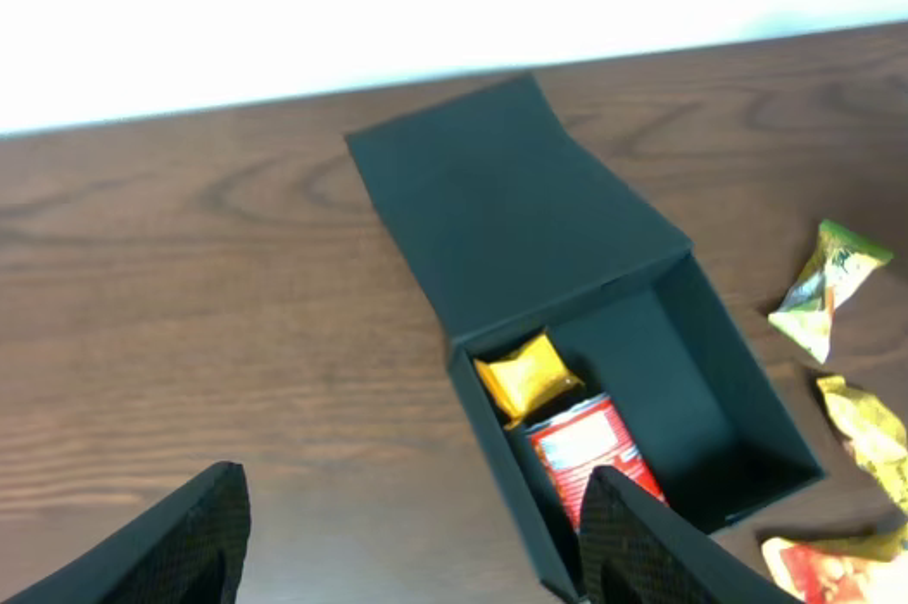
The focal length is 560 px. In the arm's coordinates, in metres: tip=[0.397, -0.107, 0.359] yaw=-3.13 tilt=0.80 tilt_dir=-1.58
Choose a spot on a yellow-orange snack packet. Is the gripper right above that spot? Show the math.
Yellow-orange snack packet: at (529, 377)
Where the gripper would land: (394, 492)
Gap right in the picture: about 0.103 m
Gap up in the picture: about 0.088 m
Picture right, in the arm's axes = (cos(yaw), sin(yaw)) = (cos(-3.13), sin(-3.13)) = (-1.000, -0.012)
Picture up, in the arm's axes = (-sin(yaw), cos(yaw)) = (0.012, -1.000)
Move = gap right * picture right + gap up * picture up = 0.103 * (-1.000, -0.012) + 0.088 * (0.012, -1.000) = (-0.102, -0.089) m
Goal = tip + move = (0.397, -0.107) + (-0.102, -0.089) = (0.295, -0.196) m
Distance to move = sqrt((-0.102)^2 + (-0.089)^2) = 0.135 m
Lined up (within 0.02 m)? 0.135 >= 0.02, so no
